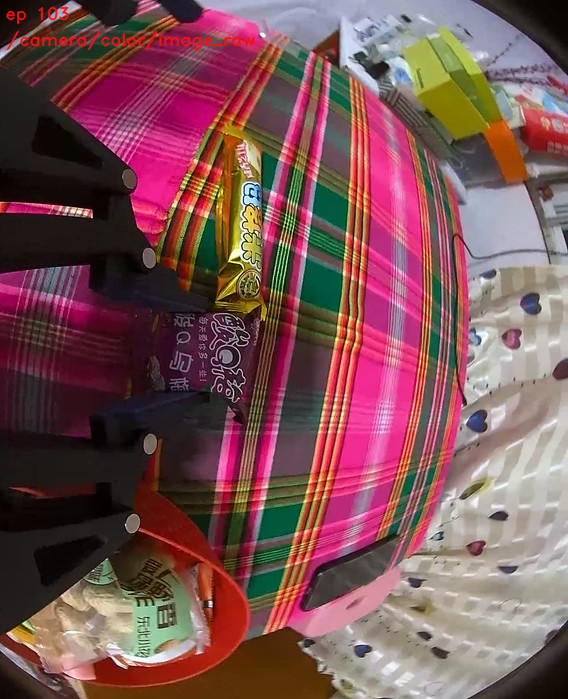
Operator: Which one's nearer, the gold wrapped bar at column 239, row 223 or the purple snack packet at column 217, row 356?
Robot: purple snack packet
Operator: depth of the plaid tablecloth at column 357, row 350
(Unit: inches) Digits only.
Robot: 8.5
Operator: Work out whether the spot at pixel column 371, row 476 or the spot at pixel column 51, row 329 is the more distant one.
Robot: spot at pixel column 371, row 476
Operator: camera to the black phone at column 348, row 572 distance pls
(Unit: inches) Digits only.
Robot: 8.6
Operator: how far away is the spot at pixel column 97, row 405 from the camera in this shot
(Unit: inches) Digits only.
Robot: 4.6
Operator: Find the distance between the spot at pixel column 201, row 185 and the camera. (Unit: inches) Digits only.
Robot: 5.7
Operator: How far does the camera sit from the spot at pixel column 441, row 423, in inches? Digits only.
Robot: 12.9
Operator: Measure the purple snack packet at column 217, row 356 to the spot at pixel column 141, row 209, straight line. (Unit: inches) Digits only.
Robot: 3.8
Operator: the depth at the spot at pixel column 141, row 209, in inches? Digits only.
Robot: 4.9
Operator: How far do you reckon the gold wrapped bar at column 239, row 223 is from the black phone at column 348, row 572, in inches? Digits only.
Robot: 13.9
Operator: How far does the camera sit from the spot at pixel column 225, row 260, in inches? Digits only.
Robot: 5.5
